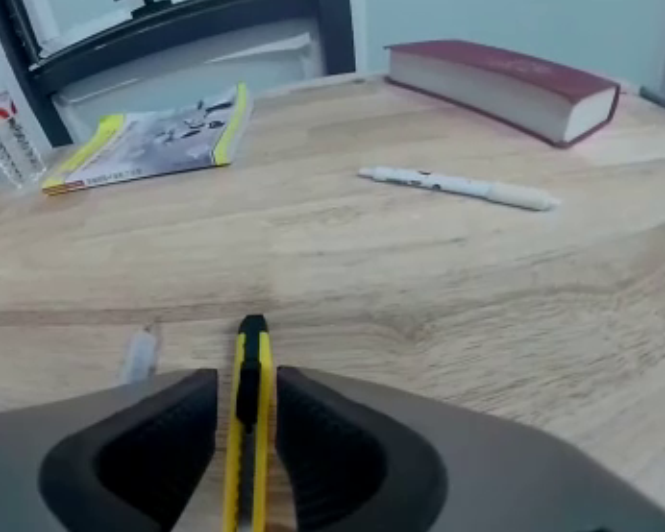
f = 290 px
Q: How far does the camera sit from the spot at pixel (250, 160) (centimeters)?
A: 25.7 cm
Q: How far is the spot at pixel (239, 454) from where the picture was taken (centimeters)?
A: 11.3 cm
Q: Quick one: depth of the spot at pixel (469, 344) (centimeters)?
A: 13.3 cm
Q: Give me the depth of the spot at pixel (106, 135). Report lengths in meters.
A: 0.322 m
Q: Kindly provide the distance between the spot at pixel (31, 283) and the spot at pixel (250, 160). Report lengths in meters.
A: 0.228 m
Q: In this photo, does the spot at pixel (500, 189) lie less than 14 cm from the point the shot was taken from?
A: Nope
